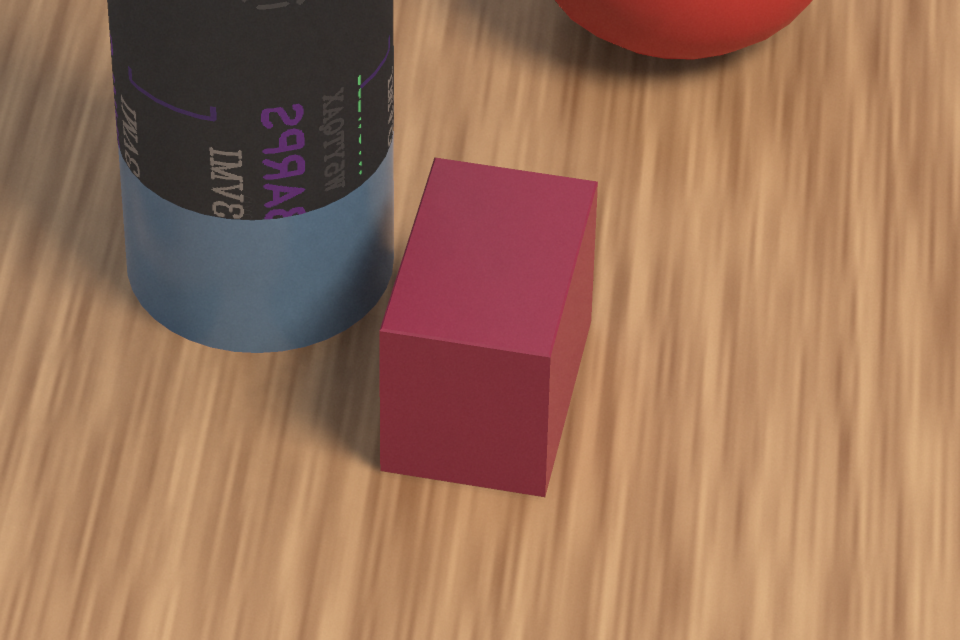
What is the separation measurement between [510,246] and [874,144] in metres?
0.125

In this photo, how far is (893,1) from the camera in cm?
92.1

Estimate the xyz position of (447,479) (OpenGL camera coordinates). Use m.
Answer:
(-0.007, -0.034, -0.806)

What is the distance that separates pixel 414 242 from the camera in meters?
0.797

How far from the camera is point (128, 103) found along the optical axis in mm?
801

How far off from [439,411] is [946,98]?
0.568 feet

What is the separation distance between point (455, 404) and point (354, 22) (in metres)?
0.082

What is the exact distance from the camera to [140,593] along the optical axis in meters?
0.784

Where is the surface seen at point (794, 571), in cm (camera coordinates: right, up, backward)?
(6.5, -5.2, -79.0)

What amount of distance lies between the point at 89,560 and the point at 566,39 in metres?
0.196

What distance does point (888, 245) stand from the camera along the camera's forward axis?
0.860 m

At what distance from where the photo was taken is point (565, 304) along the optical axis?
0.786 metres

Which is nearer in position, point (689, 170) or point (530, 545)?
point (530, 545)

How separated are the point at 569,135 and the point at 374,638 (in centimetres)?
15.9

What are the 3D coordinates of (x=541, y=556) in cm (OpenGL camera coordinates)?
(1.3, -4.9, -79.2)

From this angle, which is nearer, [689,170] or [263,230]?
[263,230]

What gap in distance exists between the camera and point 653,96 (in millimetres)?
895

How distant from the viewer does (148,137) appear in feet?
2.626

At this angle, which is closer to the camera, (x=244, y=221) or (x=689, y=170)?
(x=244, y=221)

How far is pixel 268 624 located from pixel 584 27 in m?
0.185

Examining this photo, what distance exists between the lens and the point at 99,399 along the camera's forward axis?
0.823 metres
